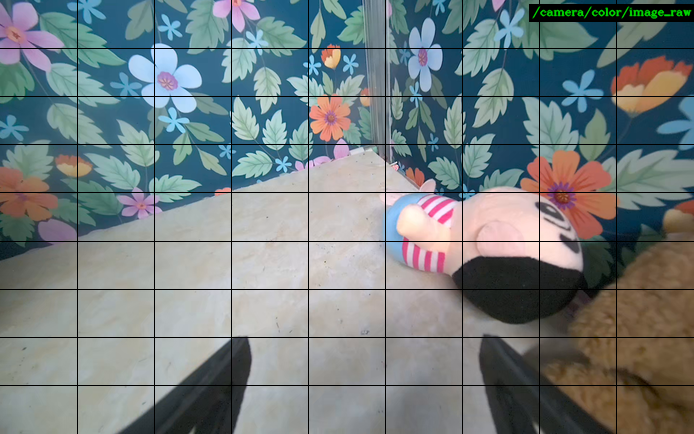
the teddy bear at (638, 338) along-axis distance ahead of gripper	1.1 inches
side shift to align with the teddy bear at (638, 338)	6.0 inches to the right
